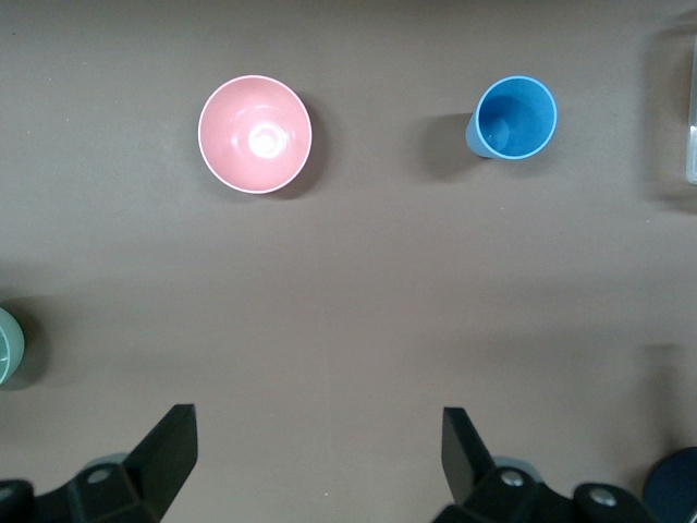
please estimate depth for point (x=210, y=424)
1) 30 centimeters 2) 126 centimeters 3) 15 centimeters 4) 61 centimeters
4
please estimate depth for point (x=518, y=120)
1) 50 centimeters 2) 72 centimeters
1
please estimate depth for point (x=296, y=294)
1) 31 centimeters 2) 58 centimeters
2
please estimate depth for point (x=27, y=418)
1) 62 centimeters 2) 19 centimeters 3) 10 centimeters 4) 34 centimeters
1
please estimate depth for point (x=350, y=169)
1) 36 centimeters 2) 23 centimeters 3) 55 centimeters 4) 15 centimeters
3
